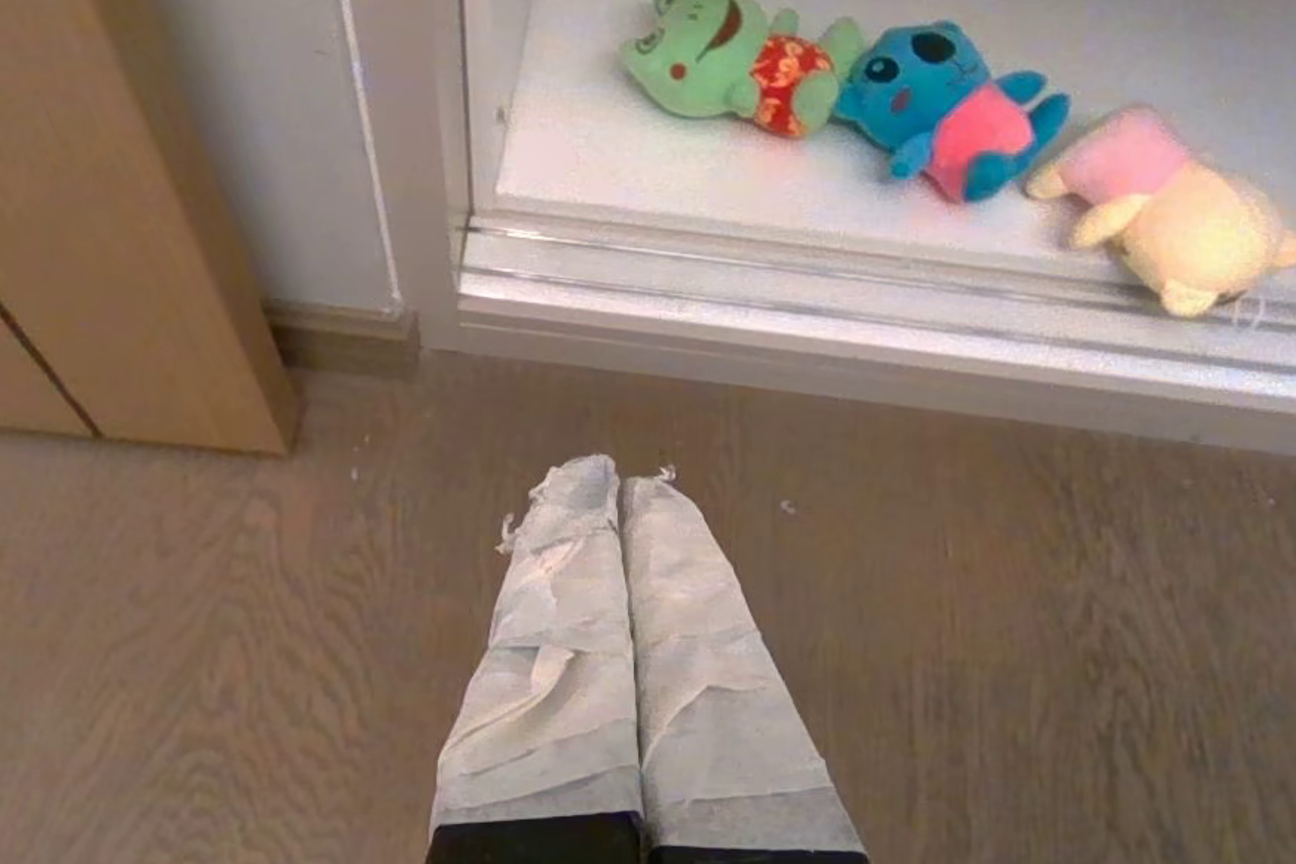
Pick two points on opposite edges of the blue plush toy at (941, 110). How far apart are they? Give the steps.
Actual span ≈ 17.1 cm
Edges: (858, 60), (1030, 163)
Apparent span = √((1030 − 858)² + (163 − 60)²) = 200 px
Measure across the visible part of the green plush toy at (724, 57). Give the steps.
Actual span ≈ 17.5 cm
Edges: (642, 38), (838, 84)
Apparent span = √((838 − 642)² + (84 − 38)²) = 201 px
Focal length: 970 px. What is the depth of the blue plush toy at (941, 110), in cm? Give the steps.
Depth = focal length × actual span ÷ apparent span = 970 × 17.1 ÷ 200 = 82.9 cm
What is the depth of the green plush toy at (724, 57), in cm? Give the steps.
Depth = focal length × actual span ÷ apparent span = 970 × 17.5 ÷ 201 = 84.5 cm
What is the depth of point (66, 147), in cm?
49.3
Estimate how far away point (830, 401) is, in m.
0.872
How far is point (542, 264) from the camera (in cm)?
83.6
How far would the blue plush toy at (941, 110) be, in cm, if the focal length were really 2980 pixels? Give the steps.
Depth = focal length × actual span ÷ apparent span = 2980 × 17.1 ÷ 200 = 254.8 cm
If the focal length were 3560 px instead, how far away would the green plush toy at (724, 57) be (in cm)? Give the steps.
Depth = focal length × actual span ÷ apparent span = 3560 × 17.5 ÷ 201 = 310.0 cm
